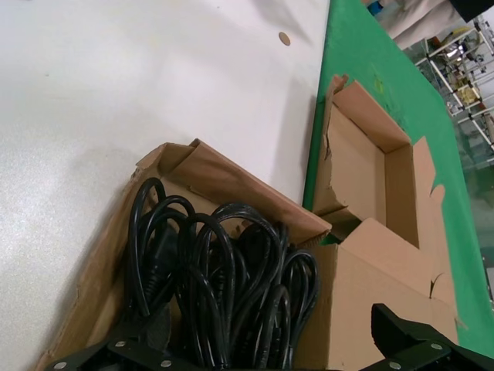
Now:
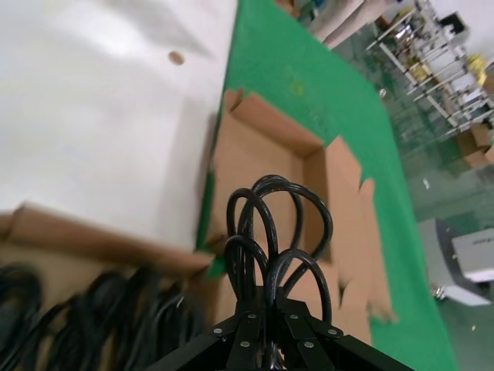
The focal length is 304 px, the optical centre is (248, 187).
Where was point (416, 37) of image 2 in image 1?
[467, 59]
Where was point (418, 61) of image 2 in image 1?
[468, 83]
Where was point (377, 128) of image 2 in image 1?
[445, 138]
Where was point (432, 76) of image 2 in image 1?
[480, 101]
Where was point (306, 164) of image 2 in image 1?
[387, 159]
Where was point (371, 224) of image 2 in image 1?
[440, 230]
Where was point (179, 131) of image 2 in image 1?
[287, 106]
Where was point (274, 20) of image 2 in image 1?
[360, 18]
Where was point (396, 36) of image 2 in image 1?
[447, 55]
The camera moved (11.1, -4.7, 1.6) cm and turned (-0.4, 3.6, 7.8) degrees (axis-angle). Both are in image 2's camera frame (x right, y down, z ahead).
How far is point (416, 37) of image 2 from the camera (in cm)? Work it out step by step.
In image 1: (467, 59)
Lens distortion: small
With the camera's turn undone = (467, 59) rotated by (0.4, -3.6, -7.8) degrees = (421, 35)
Disparity in x = 421 - 416 = 5 px, too small to triangulate
Estimated depth ≈ 425.9 cm
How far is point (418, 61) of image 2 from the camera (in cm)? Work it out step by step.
In image 1: (468, 83)
Lens distortion: small
With the camera's turn undone = (468, 83) rotated by (0.4, -3.6, -7.8) degrees = (425, 58)
Disparity in x = 425 - 418 = 7 px, too small to triangulate
Estimated depth ≈ 419.4 cm
